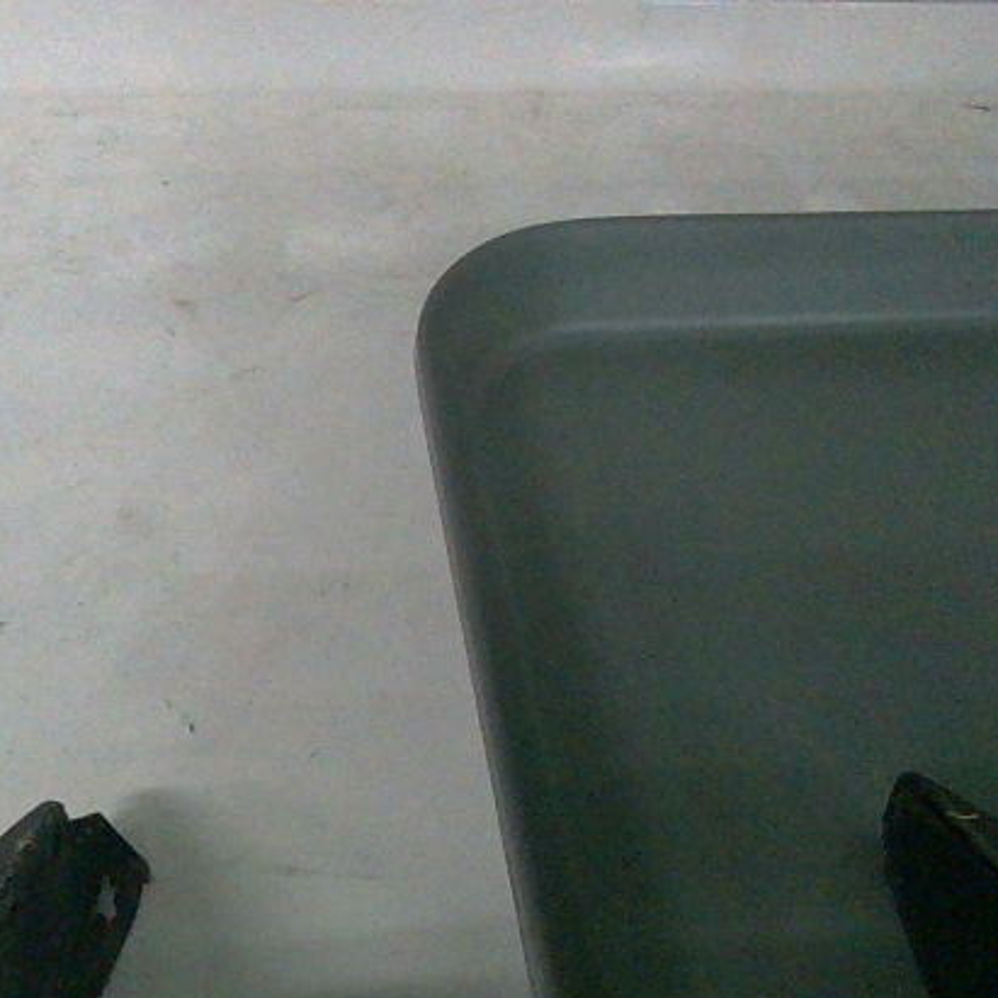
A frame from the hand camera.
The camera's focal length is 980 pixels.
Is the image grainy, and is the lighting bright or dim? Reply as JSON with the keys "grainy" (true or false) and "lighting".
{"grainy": true, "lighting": "dim"}
How deep is the tray near column 807, row 537 relative to the fingertips, in the gripper's pointing direction, in mm?
45
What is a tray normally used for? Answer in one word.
Carrying
Does the tray near column 807, row 537 appear on the left or right relative to the tool tip?
right
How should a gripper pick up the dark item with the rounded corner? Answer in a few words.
Grip its raised rim firmly.
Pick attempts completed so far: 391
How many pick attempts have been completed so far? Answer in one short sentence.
391 pick attempts have been completed so far.
